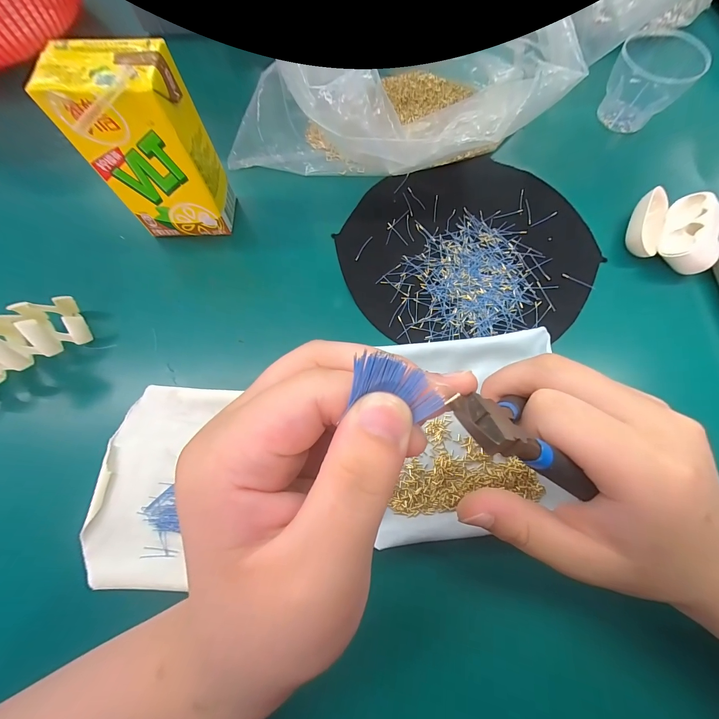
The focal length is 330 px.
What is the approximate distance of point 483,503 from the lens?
122mm

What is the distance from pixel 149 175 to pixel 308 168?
0.126 m

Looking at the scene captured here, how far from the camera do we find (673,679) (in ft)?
0.565

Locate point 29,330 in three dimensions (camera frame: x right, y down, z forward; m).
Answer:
(-0.209, -0.018, 0.206)

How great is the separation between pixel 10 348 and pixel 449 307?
0.296 m

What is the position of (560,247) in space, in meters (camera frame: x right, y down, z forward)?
(0.159, -0.089, 0.258)

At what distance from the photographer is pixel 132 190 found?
0.225m

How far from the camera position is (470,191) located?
0.275 metres

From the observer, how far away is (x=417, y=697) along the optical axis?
0.577 ft

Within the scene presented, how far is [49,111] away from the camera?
176mm

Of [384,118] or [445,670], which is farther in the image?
[384,118]

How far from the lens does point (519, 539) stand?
0.398 ft

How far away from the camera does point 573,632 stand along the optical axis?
0.616 feet

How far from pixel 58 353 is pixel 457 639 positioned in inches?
12.75

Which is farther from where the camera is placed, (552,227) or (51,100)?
(552,227)

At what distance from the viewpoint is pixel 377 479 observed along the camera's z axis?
0.078 m

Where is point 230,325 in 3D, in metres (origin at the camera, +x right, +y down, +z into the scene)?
(-0.134, -0.036, 0.339)

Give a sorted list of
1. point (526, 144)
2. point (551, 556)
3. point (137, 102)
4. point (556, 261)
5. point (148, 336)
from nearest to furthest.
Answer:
point (551, 556)
point (137, 102)
point (556, 261)
point (148, 336)
point (526, 144)

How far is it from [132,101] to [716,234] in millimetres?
376

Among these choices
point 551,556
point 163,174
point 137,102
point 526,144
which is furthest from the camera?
point 526,144

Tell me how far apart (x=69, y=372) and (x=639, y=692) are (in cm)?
42.3

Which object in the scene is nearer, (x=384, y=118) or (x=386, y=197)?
(x=384, y=118)

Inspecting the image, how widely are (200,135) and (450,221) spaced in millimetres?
191
